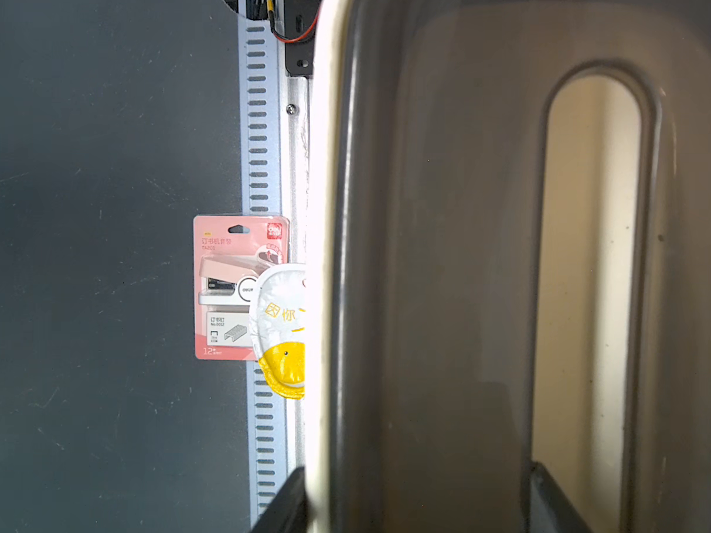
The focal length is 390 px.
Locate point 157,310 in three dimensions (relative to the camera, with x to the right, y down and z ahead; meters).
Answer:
(-0.197, 0.042, 0.438)

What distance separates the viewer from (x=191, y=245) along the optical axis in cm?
42.7

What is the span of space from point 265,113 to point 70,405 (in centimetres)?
35.1

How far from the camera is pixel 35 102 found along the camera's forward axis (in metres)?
0.456

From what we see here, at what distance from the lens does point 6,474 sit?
48.2 centimetres

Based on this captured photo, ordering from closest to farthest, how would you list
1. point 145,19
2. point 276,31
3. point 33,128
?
1. point 276,31
2. point 145,19
3. point 33,128

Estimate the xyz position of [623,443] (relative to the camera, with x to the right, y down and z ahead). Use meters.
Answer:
(0.063, 0.039, 0.084)

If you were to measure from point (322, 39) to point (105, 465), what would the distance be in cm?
51.3

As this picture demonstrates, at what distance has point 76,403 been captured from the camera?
462 millimetres

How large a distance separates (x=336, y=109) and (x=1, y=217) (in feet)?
1.754

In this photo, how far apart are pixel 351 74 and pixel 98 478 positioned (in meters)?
0.525

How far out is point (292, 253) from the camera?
15.93 inches

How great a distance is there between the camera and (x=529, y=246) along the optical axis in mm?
81

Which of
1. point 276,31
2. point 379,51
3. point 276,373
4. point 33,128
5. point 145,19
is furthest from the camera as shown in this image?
point 33,128

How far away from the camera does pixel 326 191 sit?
0.075m

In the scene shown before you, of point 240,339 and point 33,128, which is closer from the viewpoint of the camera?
point 240,339

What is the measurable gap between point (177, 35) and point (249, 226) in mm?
192

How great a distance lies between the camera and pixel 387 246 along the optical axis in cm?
8.1

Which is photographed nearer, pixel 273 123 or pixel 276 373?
pixel 276 373

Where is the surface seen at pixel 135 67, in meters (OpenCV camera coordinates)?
(-0.216, -0.187, 0.432)

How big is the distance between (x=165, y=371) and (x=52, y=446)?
14.8 centimetres

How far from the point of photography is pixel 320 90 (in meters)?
0.075

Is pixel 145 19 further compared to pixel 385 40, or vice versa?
pixel 145 19
